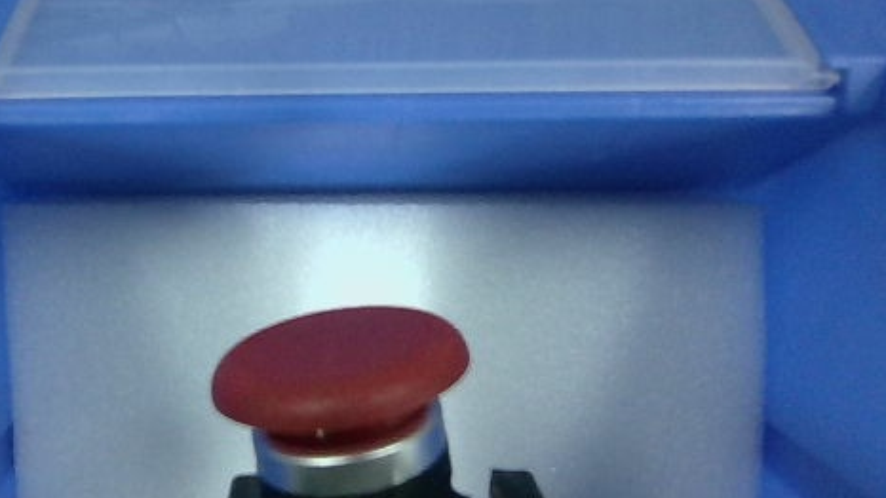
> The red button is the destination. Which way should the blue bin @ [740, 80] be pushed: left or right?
left
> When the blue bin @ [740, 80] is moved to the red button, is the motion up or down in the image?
down
